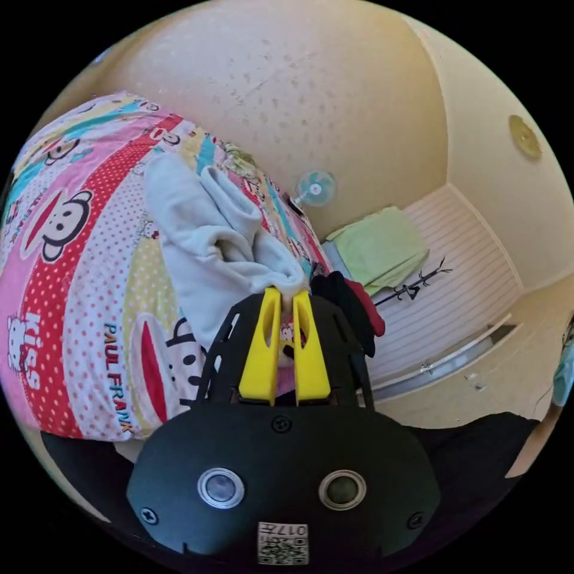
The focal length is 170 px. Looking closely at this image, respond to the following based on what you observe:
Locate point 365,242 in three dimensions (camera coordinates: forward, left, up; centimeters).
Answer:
(249.2, -119.4, 80.2)

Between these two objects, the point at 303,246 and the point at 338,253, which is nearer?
the point at 303,246

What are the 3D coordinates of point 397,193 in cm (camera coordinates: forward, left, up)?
(216.3, -175.4, 162.7)

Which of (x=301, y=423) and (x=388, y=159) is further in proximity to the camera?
(x=388, y=159)

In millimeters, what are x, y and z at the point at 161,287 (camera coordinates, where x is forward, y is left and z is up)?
(342, 317, 12)

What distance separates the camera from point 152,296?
12.32 inches

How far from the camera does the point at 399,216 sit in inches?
90.56

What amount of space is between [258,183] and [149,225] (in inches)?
47.34

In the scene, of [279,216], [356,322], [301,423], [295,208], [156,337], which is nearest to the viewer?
[301,423]

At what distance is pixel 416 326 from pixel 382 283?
0.92 metres

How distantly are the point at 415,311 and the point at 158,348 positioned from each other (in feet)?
9.97

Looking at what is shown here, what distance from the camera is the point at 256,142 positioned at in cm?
128.7

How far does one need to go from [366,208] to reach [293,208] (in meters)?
1.45

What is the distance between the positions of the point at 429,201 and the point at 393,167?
116.5 centimetres

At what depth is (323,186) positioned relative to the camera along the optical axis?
158.0cm

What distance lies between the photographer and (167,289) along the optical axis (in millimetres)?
352

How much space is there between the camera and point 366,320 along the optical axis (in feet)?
2.48

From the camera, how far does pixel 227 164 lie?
1.04 metres

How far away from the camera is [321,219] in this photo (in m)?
2.47

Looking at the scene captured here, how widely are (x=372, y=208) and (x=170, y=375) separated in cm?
313.2

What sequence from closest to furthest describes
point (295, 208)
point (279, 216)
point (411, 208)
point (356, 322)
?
point (356, 322)
point (279, 216)
point (295, 208)
point (411, 208)

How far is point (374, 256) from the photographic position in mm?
2381

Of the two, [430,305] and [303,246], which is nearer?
[303,246]
